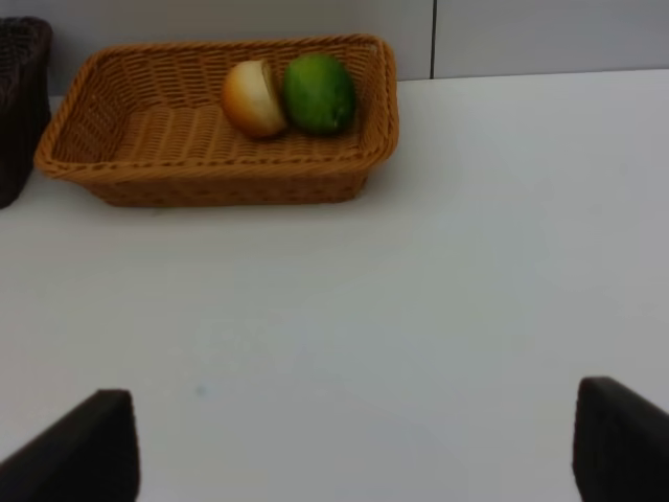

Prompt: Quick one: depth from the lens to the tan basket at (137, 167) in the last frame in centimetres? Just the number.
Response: 46.5

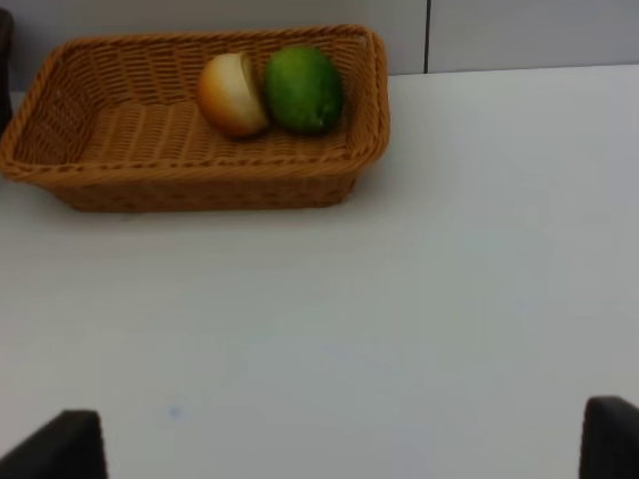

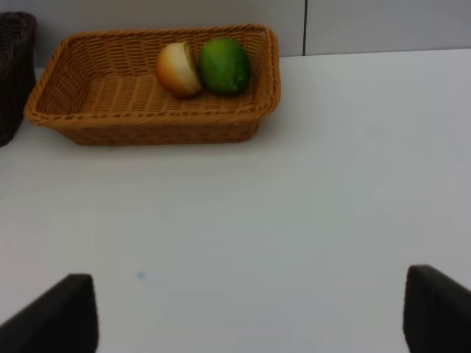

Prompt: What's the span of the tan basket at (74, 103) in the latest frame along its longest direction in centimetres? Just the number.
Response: 27.8

